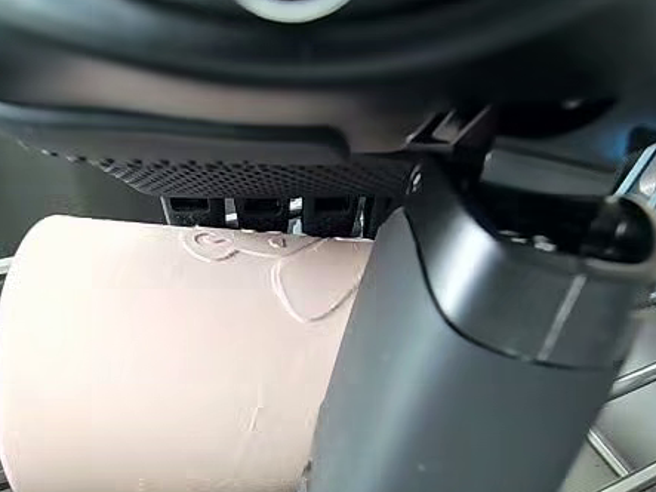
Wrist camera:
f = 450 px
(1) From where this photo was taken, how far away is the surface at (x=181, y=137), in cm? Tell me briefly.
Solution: The surface at (x=181, y=137) lies at roughly 6.2 cm from the camera.
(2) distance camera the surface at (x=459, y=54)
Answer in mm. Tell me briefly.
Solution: In this image, the depth of the surface at (x=459, y=54) is roughly 52 mm.
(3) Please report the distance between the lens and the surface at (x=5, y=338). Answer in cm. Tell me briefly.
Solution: In this image, the depth of the surface at (x=5, y=338) is roughly 7.9 cm.
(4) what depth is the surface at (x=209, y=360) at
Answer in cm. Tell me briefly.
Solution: Seen from the camera, the surface at (x=209, y=360) lies at a depth of 8.3 cm.
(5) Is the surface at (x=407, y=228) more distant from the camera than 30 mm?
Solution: yes
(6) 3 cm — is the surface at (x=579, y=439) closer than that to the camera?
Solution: no
